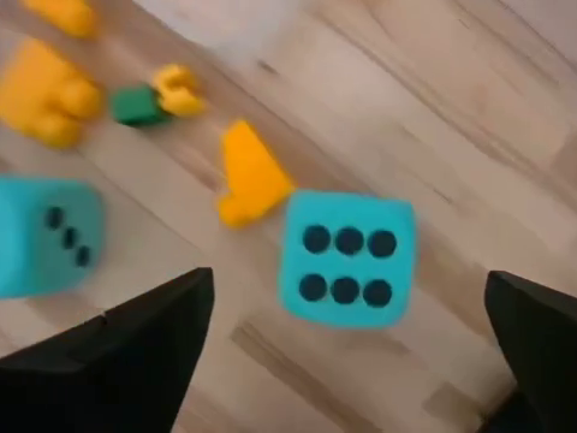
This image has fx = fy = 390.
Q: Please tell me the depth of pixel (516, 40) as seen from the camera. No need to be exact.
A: Along the camera's viewing axis, pixel (516, 40) is 281 mm out.
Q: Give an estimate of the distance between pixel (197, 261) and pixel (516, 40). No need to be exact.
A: Measured point to point, pixel (197, 261) and pixel (516, 40) are 299 mm apart.
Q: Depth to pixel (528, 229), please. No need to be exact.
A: From the viewpoint of this photo, pixel (528, 229) is 289 mm away.
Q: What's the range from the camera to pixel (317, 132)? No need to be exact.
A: Pixel (317, 132) has a depth from the camera of 304 mm.
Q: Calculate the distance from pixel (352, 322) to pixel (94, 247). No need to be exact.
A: The 3D distance between pixel (352, 322) and pixel (94, 247) comes to 218 mm.
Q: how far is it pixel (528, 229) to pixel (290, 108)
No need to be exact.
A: Going straight from pixel (528, 229) to pixel (290, 108) covers 206 mm.
